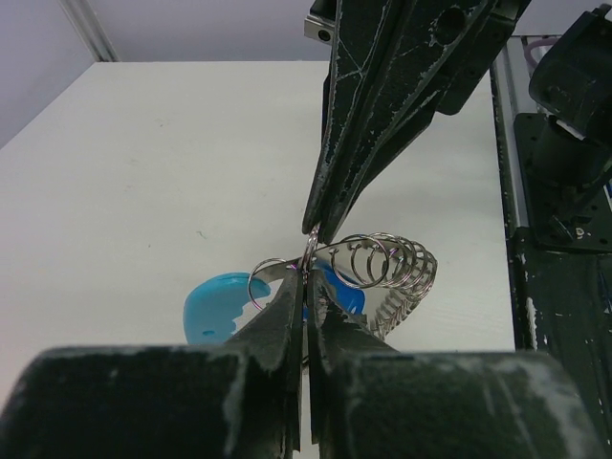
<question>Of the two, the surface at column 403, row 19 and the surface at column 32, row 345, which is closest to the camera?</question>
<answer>the surface at column 403, row 19</answer>
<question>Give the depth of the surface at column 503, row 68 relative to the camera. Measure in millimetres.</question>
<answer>530 millimetres</answer>
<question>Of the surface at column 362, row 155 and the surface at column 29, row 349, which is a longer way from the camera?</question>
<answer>the surface at column 29, row 349</answer>
